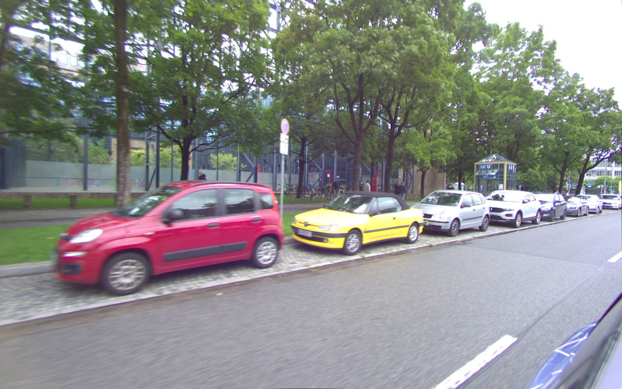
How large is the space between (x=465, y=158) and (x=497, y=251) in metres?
32.4

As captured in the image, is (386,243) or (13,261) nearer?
(13,261)

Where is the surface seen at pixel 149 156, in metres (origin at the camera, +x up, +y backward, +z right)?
(2.59, -25.32, -12.37)

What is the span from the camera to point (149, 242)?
4.52 metres

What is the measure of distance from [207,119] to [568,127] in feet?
99.2

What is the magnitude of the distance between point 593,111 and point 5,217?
1750 inches

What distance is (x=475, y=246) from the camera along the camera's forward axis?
8.56m

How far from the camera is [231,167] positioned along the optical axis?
113 feet

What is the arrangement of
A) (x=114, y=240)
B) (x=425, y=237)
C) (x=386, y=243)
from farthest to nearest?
(x=425, y=237) → (x=386, y=243) → (x=114, y=240)

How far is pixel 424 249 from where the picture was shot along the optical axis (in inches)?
414

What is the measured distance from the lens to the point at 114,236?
428cm

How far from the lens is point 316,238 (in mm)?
7228

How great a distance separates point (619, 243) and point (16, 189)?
95.2 ft

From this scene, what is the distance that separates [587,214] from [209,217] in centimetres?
2641

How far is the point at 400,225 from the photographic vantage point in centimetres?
840

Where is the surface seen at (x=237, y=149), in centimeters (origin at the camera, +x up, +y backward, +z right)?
(293, -2398, -516)

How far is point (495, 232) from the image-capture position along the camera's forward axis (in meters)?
11.4

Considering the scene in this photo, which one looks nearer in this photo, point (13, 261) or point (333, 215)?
point (13, 261)

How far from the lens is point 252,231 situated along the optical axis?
567 cm

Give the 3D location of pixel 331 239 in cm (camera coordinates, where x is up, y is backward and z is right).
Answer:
(-101, -698, 55)

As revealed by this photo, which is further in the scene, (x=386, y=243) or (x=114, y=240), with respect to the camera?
(x=386, y=243)

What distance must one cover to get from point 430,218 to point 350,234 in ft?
14.7

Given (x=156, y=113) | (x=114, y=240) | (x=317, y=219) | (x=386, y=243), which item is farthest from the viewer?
(x=156, y=113)
